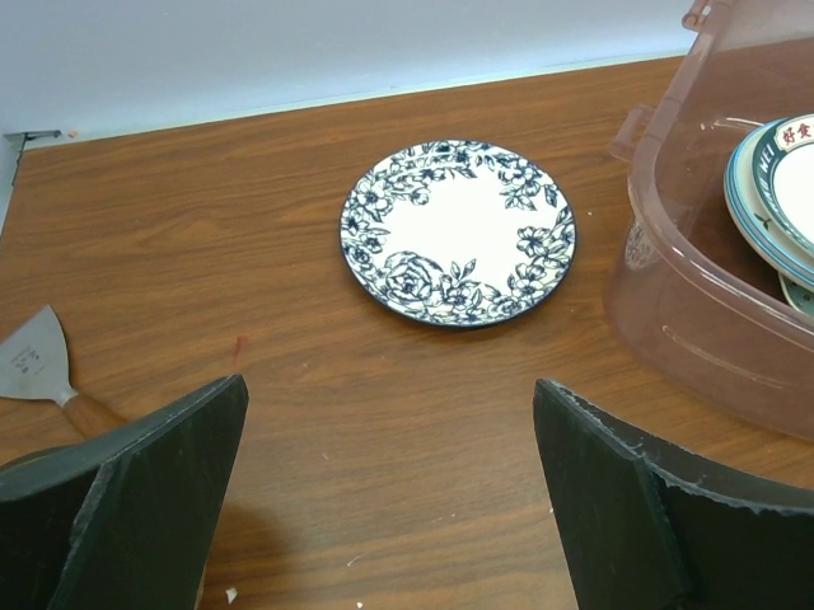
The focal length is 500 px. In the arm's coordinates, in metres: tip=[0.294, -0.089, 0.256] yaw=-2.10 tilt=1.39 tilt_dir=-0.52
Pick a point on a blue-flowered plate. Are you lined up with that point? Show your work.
Blue-flowered plate: pixel (459, 231)
Where the gripper would land if lowered straight down: (413, 518)
Gap right in the picture ~ 0.045 m
Gap up in the picture ~ 0.250 m
Picture right, in the arm's axes = (cos(yaw), sin(yaw)) = (cos(-2.10), sin(-2.10)) = (-0.505, -0.863)
Picture up, in the arm's axes = (-sin(yaw), cos(yaw)) = (0.863, -0.505)
Move = gap right * picture right + gap up * picture up = 0.045 * (-0.505, -0.863) + 0.250 * (0.863, -0.505) = (0.193, -0.165) m
Target = tip + move = (0.294, -0.089) + (0.193, -0.165) = (0.487, -0.254) m
Distance to move = sqrt(0.193**2 + (-0.165)**2) = 0.254 m
Lined up (within 0.02 m)? 0.254 >= 0.02, so no
